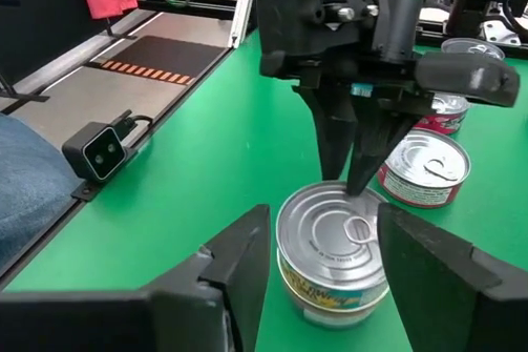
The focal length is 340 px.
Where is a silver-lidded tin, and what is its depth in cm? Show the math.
Location: (325, 222)
Endpoints: (329, 181), (332, 309)
Span in pixels = √((332 - 329)² + (309 - 181)²) = 128 px
Real span ≈ 8.5 cm
Distance = focal length · real span / span in pixels = 340 · 8.5 / 128 = 22.6 cm
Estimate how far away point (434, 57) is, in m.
0.18
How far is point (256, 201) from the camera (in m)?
0.34
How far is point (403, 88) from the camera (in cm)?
20.5
